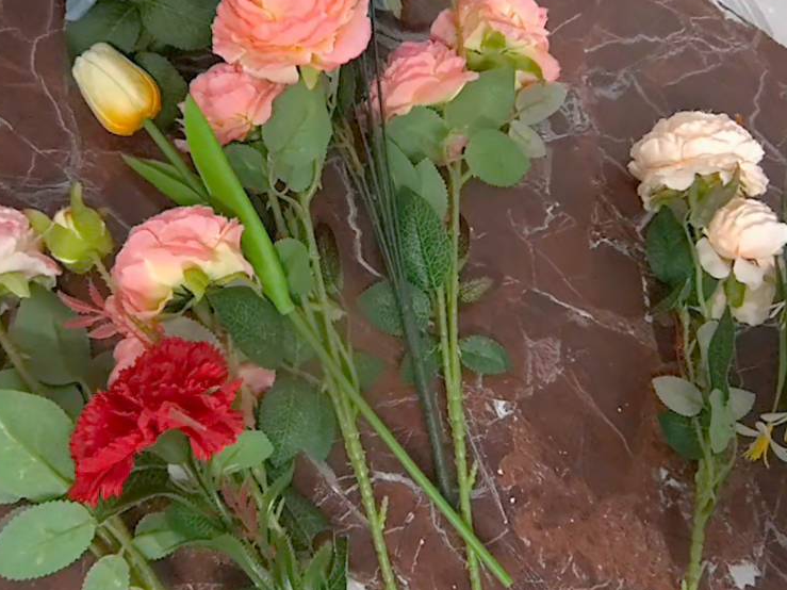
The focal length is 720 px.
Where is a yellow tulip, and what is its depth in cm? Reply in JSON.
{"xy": [123, 93], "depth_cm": 35.5}
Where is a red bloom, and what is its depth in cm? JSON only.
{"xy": [180, 390], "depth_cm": 27.1}
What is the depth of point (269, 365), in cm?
34.9
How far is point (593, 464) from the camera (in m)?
0.417
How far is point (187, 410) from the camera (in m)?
0.271
